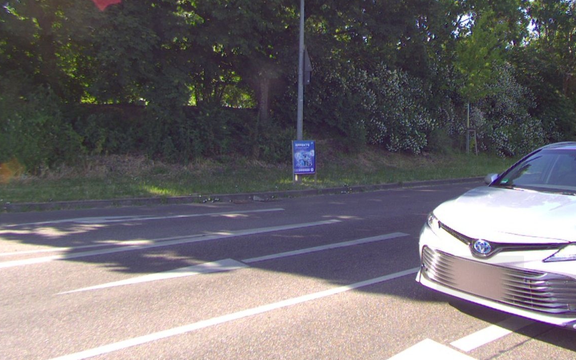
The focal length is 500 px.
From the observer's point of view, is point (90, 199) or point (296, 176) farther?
point (296, 176)

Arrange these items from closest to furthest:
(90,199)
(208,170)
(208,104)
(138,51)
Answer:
(90,199), (138,51), (208,170), (208,104)

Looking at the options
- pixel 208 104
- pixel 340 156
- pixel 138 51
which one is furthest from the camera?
pixel 340 156

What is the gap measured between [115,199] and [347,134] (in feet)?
36.4

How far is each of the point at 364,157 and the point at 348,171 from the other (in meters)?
2.50

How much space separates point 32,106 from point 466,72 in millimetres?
17420

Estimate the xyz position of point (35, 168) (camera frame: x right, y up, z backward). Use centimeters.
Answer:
(-612, 28, -1246)

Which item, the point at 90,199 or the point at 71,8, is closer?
the point at 90,199

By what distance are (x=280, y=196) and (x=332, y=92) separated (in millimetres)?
8726

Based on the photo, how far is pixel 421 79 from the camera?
2401cm

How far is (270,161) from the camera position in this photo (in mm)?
15932

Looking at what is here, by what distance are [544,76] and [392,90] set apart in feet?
45.8

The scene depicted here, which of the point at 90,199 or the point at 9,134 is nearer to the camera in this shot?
the point at 90,199

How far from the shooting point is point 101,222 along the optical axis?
8575 mm

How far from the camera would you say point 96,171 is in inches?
513

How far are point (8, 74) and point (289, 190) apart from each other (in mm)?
10620

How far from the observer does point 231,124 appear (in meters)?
17.8

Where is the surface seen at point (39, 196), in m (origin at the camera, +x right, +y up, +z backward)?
(-4.95, -0.31, -10.30)

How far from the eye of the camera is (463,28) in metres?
29.7

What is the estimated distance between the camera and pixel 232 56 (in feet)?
49.6

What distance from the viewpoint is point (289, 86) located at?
18.6 meters

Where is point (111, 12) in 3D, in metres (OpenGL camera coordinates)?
(-4.25, 3.89, -11.94)

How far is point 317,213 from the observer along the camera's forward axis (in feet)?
30.9
